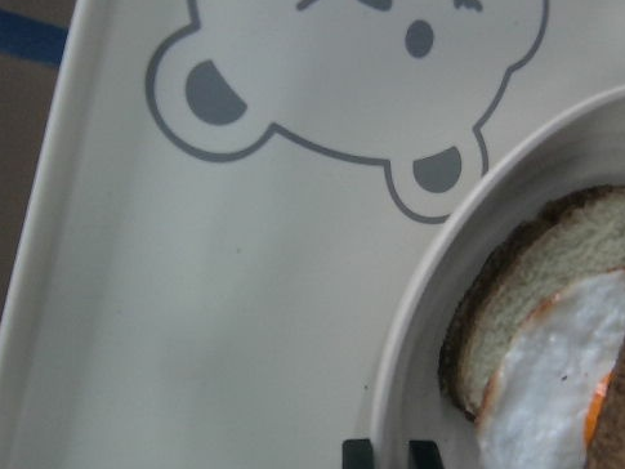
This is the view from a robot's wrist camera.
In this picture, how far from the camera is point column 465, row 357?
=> 0.174 meters
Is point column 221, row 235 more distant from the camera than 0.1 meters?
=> yep
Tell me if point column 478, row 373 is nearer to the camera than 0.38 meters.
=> yep
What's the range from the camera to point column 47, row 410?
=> 0.158 meters
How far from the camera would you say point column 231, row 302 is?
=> 0.170 meters
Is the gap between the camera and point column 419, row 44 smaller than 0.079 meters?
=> nope
